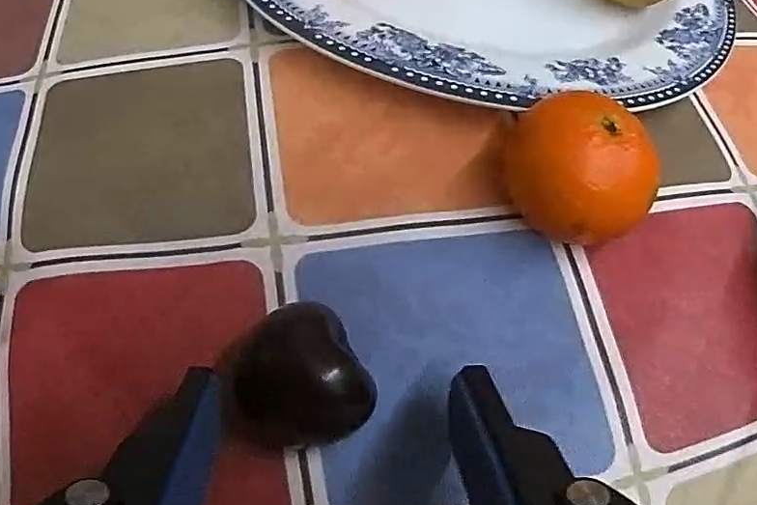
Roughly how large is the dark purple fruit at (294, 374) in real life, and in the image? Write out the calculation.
True size ≈ 2.7 cm
Opposite edges: (264, 319), (331, 440)
Size in the image = √((331 − 264)² + (440 − 319)²) = 138 px
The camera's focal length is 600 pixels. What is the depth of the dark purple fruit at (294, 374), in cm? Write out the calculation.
Distance from the camera = focal length × true size ÷ size in the image = 600 × 2.7 ÷ 138 = 11.7 cm
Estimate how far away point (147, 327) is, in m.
0.14
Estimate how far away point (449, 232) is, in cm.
15.3
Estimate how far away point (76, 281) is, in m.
0.14
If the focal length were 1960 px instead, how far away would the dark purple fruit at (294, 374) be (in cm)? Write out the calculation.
Distance from the camera = focal length × true size ÷ size in the image = 1960 × 2.7 ÷ 138 = 38.3 cm
